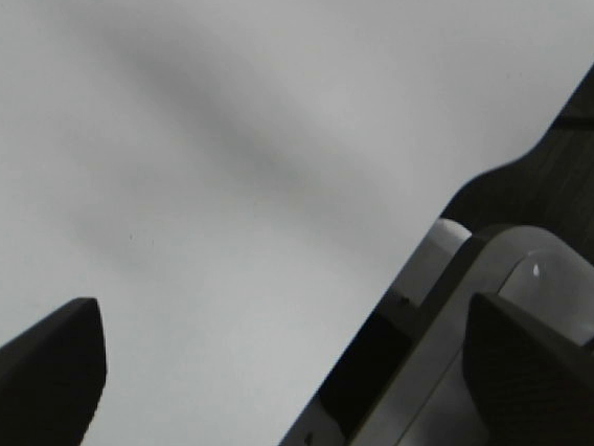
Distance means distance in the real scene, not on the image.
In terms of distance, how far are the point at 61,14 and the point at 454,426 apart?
0.474 m

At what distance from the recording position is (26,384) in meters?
0.087

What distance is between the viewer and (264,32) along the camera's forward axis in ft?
0.934

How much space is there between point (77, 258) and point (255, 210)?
9.4cm

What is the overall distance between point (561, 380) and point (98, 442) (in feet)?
0.816

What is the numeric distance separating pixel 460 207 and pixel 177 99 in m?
0.988

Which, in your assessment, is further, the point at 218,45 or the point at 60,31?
the point at 218,45

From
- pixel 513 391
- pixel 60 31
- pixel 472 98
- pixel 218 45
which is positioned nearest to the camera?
pixel 513 391

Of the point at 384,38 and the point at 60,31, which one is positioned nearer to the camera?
the point at 60,31

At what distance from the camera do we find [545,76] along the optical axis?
0.327 meters

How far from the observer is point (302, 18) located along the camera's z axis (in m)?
0.290

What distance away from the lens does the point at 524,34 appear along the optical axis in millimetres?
323

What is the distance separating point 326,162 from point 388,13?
0.096 meters

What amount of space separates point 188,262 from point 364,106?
0.134 meters

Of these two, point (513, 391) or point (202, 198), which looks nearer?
point (513, 391)

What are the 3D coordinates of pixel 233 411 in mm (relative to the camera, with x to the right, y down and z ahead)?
(-35, 103, 288)

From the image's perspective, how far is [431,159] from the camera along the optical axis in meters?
0.311

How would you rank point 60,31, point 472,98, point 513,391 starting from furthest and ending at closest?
point 472,98, point 60,31, point 513,391

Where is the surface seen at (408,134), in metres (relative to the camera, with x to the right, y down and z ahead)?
(0.066, -0.053, 0.307)

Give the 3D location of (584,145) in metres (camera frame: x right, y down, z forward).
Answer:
(0.672, -0.184, 1.229)

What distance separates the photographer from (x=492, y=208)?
1.182m

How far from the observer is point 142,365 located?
0.899 feet

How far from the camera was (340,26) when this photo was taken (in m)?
0.295
